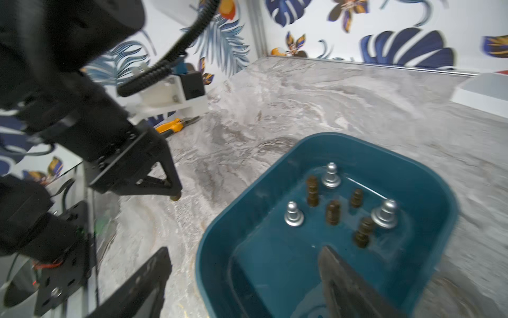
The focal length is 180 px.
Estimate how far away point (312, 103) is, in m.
0.427
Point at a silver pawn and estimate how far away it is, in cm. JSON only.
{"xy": [330, 179], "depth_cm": 26.2}
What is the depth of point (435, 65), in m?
0.414
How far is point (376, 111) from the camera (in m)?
0.352
